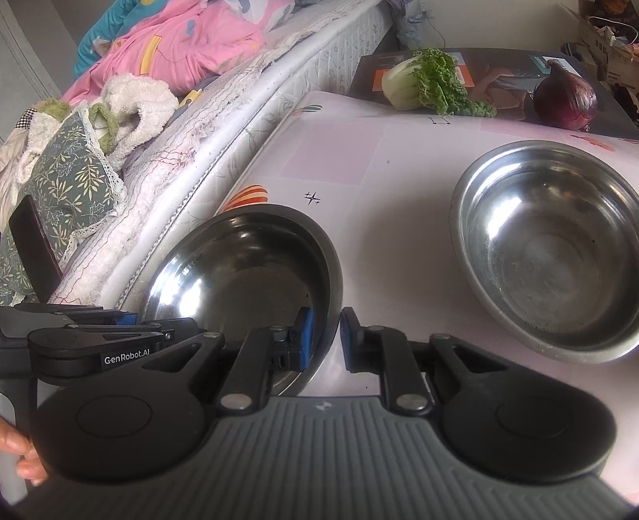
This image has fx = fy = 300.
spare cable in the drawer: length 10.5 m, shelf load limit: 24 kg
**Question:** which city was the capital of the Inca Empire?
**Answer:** Cusco was the capital of the Inca Empire.

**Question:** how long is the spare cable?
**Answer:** The spare cable is 10.5 m long.

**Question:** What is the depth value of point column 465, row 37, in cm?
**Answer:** 109.8 centimetres.

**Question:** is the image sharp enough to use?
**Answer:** Yes, mostly sharp

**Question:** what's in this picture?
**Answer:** A black two-jaw gripper is in front of two metal bowls on a pale pink surface, with a leafy green vegetable and a red onion behind them and a bed to the left.

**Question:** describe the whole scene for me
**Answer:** A black gripper with a GenRobot label fills the bottom of the view, facing a pale pink tabletop with two shiny metal bowls. A leafy green vegetable and a purple-red onion sit on a dark patterned surface at the back. On the left is a bed with pink and blue fabric, a patterned cushion and a dark phone-like object, and some fingers show at the lower left edge.

